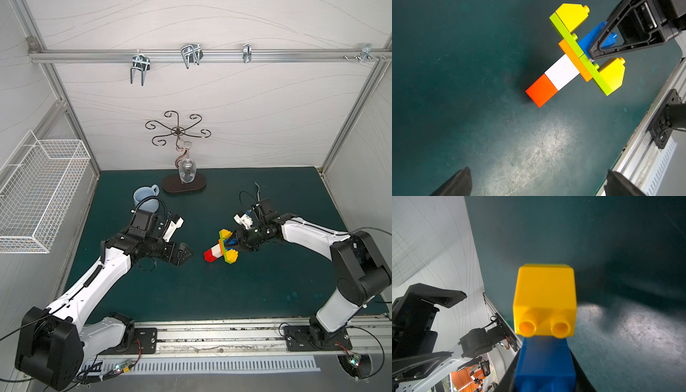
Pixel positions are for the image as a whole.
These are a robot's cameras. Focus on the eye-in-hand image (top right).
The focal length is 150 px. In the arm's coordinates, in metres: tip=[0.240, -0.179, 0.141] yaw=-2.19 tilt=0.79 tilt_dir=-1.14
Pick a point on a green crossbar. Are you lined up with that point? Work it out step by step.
Green crossbar: at (566, 33)
Going straight down, the gripper lands at: (500, 152)
Offset right in the picture ≈ 0.057 m
Offset up in the picture ≈ 0.141 m
Picture right, in the arm's axes = (cos(yaw), sin(yaw)) = (cos(-2.19), sin(-2.19)) = (-0.580, -0.814)
Picture up, in the arm's axes = (-sin(yaw), cos(yaw)) = (0.814, -0.580)
Move = offset right * picture right + offset up * picture up = 0.057 * (-0.580, -0.814) + 0.141 * (0.814, -0.580) = (0.082, -0.128) m
Target = tip + move = (0.240, -0.179) + (0.082, -0.128) = (0.322, -0.307) m
Length of the move = sqrt(0.082^2 + (-0.128)^2) = 0.152 m
Lined up (within 0.02 m)? 0.152 >= 0.02, so no
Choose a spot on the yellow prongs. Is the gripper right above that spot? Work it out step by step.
Yellow prongs: at (572, 16)
Going straight down, the gripper lands at: (500, 152)
Offset right in the picture ≈ 0.061 m
Offset up in the picture ≈ 0.159 m
Picture right, in the arm's axes = (cos(yaw), sin(yaw)) = (cos(-2.19), sin(-2.19)) = (-0.580, -0.814)
Picture up, in the arm's axes = (-sin(yaw), cos(yaw)) = (0.814, -0.580)
Move = offset right * picture right + offset up * picture up = 0.061 * (-0.580, -0.814) + 0.159 * (0.814, -0.580) = (0.094, -0.142) m
Target = tip + move = (0.240, -0.179) + (0.094, -0.142) = (0.334, -0.321) m
Length of the move = sqrt(0.094^2 + (-0.142)^2) = 0.170 m
Lined up (within 0.02 m)? 0.170 >= 0.02, so no
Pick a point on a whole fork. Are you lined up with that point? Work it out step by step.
Whole fork: at (563, 71)
Going straight down, the gripper lands at: (500, 152)
Offset right in the picture ≈ 0.068 m
Offset up in the picture ≈ 0.105 m
Picture right, in the arm's axes = (cos(yaw), sin(yaw)) = (cos(-2.19), sin(-2.19)) = (-0.580, -0.814)
Picture up, in the arm's axes = (-sin(yaw), cos(yaw)) = (0.814, -0.580)
Move = offset right * picture right + offset up * picture up = 0.068 * (-0.580, -0.814) + 0.105 * (0.814, -0.580) = (0.046, -0.116) m
Target = tip + move = (0.240, -0.179) + (0.046, -0.116) = (0.286, -0.295) m
Length of the move = sqrt(0.046^2 + (-0.116)^2) = 0.125 m
Lined up (within 0.02 m)? 0.125 >= 0.02, so no
